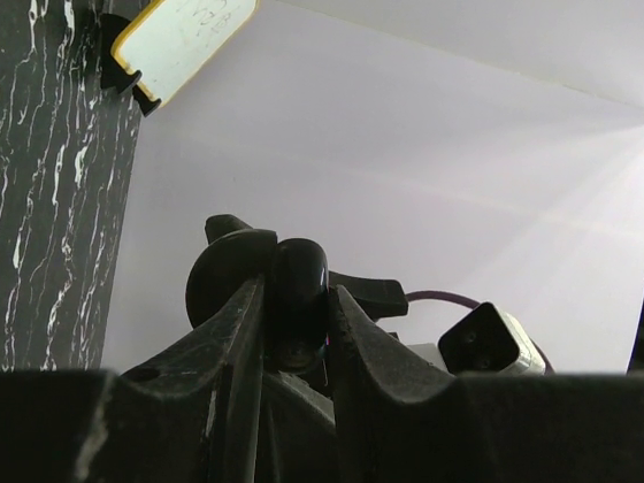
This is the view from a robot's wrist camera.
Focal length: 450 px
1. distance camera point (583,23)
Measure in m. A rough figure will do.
0.64 m
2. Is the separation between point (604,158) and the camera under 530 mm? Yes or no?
no
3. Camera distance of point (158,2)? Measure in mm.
374 mm
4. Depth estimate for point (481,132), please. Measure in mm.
811 mm
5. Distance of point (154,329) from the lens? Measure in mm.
721 mm
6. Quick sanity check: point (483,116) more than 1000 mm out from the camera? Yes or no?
no
